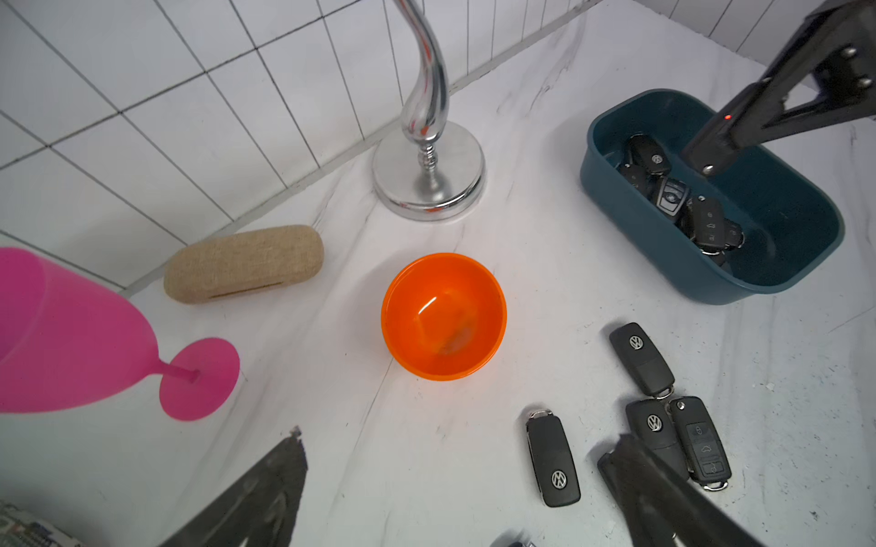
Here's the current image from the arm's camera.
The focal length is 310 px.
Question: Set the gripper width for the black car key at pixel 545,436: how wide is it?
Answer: 3.3 centimetres

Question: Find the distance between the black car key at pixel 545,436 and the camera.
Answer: 26.4 centimetres

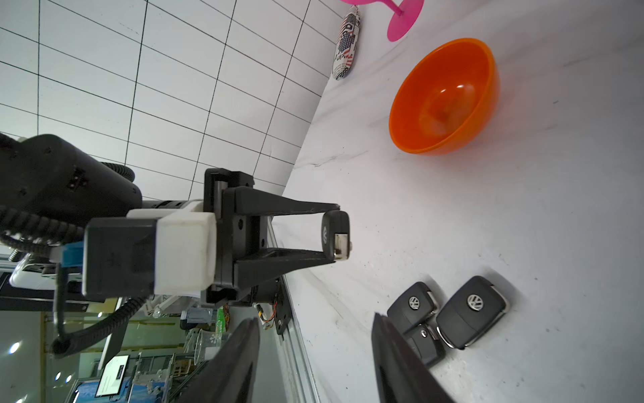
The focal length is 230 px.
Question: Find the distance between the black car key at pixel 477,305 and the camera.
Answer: 19.9 centimetres

